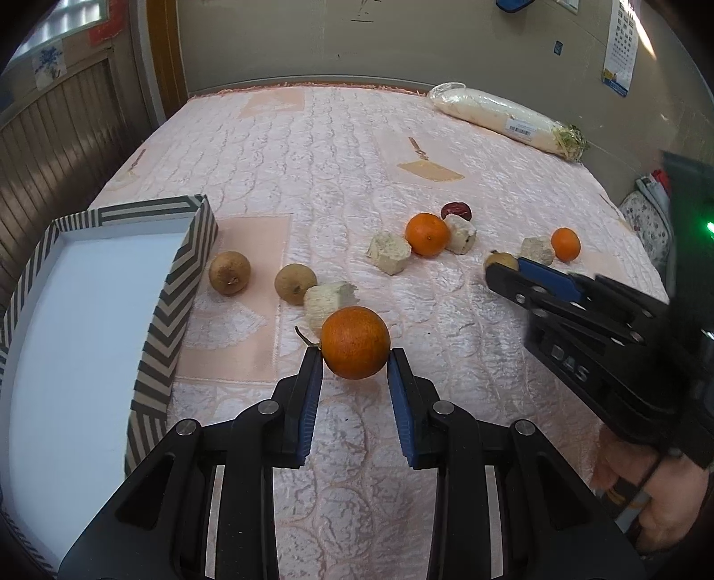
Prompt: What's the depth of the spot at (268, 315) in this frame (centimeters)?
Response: ~16.4 cm

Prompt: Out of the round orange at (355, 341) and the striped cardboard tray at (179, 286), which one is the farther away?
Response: the striped cardboard tray

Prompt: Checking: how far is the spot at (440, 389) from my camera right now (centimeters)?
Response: ~14.6 cm

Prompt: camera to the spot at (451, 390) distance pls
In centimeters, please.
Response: ~14.7 cm

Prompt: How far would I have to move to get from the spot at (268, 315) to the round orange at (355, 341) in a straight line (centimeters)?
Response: ~7.6 cm

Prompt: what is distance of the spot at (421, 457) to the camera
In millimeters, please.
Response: ~65 mm

